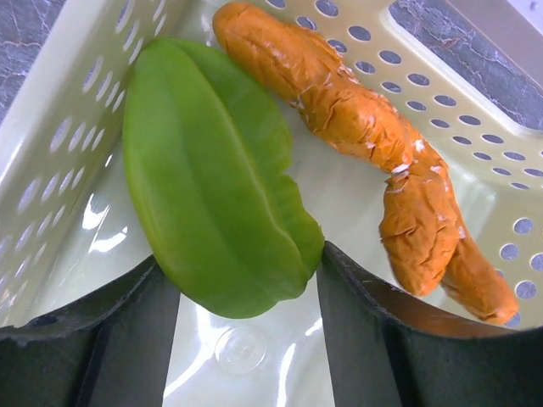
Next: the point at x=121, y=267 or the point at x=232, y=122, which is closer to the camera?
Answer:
point at x=232, y=122
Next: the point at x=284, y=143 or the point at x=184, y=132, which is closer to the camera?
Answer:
point at x=184, y=132
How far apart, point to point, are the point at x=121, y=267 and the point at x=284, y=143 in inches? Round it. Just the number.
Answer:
3
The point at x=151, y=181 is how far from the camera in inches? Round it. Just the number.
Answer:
4
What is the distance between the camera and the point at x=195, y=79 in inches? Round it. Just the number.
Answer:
4
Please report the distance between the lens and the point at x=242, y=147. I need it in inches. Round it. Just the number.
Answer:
4
